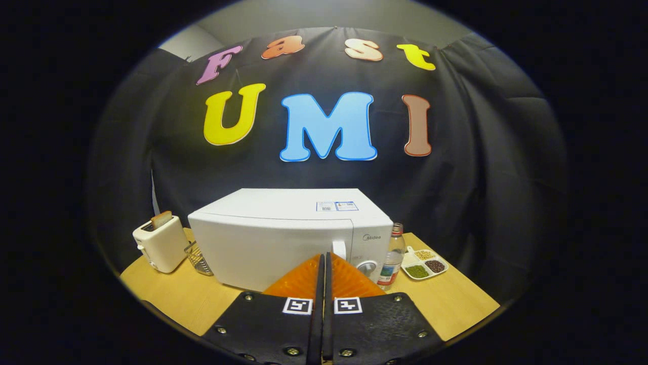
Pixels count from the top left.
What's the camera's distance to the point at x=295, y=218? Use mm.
Around 266 mm.
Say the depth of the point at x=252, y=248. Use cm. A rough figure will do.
Around 24 cm.
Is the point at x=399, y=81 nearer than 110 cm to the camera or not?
Yes.
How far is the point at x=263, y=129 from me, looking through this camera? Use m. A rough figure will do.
Around 0.56 m.
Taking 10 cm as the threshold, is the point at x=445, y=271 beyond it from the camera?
Yes.
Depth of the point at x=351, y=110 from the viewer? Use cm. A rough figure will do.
Around 54 cm.
